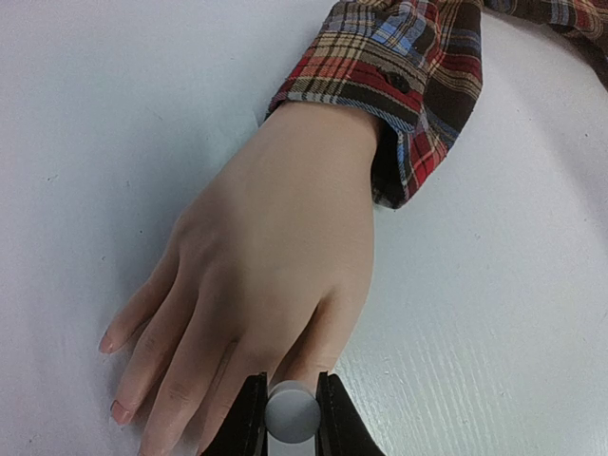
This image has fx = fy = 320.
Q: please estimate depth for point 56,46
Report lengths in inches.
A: 7.7 in
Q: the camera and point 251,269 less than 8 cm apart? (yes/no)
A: No
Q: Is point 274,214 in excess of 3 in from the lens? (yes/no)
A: Yes
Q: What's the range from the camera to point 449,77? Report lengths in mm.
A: 199 mm
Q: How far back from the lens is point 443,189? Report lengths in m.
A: 0.173 m
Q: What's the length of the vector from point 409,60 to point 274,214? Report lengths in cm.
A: 10.6 cm
